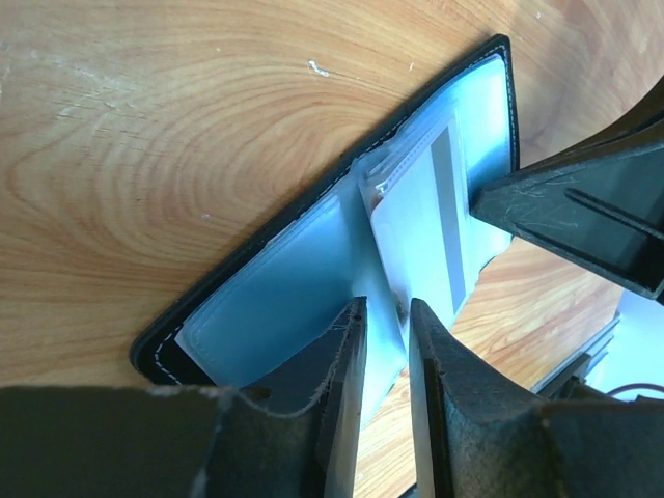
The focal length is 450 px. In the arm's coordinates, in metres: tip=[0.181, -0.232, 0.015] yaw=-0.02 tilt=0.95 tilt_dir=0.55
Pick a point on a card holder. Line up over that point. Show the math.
Card holder: pixel (343, 246)
Going straight down, the gripper lands at: (359, 293)
Offset right in the image: about -0.010 m
Offset up in the image: about 0.023 m
Image right, in the arm's axes = (cos(yaw), sin(yaw)) = (cos(-0.02), sin(-0.02)) = (1.000, -0.020)
Image up, in the arm's axes = (-sin(yaw), cos(yaw)) = (0.020, 1.000)
Move = offset right * image right + offset up * image up = -0.010 * (1.000, -0.020) + 0.023 * (0.020, 1.000) = (-0.010, 0.023) m
Target = tip + move = (0.181, -0.232) + (-0.010, 0.023) = (0.171, -0.209) m
Distance to move = sqrt((-0.010)^2 + 0.023^2) = 0.025 m
Lined up before moving (within 0.02 m)? 0.025 >= 0.02, so no
